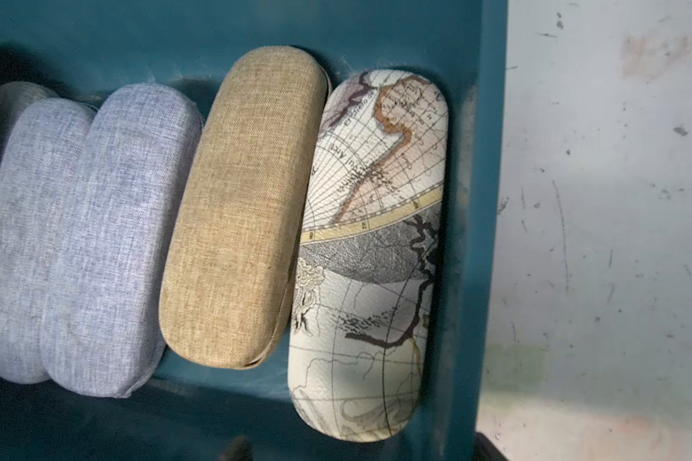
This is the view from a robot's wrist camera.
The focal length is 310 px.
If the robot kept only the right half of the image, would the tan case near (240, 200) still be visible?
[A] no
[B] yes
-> A
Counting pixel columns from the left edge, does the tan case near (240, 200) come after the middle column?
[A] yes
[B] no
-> B
